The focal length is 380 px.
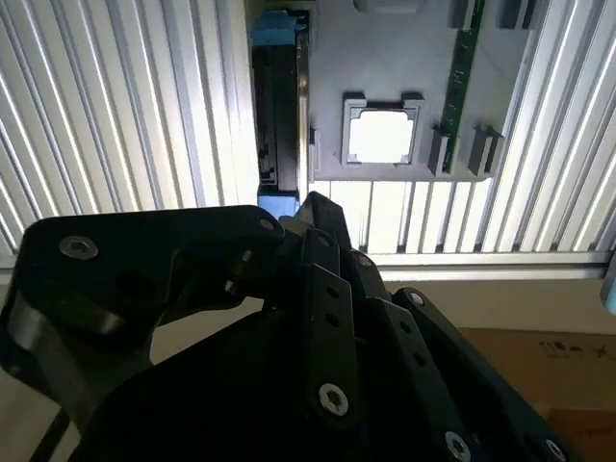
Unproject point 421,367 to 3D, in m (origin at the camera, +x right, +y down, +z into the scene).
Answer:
(0.024, 0.028, 0.079)

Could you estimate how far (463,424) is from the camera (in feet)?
0.228

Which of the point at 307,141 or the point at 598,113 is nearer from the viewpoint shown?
the point at 307,141

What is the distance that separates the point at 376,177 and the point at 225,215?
0.251 m

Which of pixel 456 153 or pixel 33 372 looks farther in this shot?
pixel 456 153

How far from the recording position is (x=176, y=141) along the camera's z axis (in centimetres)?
32.9

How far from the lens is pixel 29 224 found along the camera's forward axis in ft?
1.227

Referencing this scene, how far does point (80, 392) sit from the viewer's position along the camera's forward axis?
0.203 ft

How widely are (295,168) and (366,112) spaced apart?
0.141m

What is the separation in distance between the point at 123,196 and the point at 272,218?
0.963ft

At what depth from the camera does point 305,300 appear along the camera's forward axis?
85 mm

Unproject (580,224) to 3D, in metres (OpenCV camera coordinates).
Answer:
(0.271, -0.006, 0.373)

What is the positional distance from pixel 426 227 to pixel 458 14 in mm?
185

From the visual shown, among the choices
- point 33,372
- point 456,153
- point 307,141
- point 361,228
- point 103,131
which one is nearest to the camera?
point 33,372

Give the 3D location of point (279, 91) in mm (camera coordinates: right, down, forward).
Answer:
(-12, -59, 162)

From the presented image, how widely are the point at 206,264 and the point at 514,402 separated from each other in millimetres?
79

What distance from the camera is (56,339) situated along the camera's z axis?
6.3 cm

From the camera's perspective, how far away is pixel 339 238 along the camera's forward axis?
5.32 inches

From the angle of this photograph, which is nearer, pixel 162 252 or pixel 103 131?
pixel 162 252

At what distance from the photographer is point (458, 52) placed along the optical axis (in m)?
0.281

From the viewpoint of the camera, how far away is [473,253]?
0.391 meters

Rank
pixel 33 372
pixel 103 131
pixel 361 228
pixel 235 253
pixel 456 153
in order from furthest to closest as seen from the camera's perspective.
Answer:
1. pixel 361 228
2. pixel 103 131
3. pixel 456 153
4. pixel 235 253
5. pixel 33 372

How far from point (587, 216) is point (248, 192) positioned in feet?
1.079
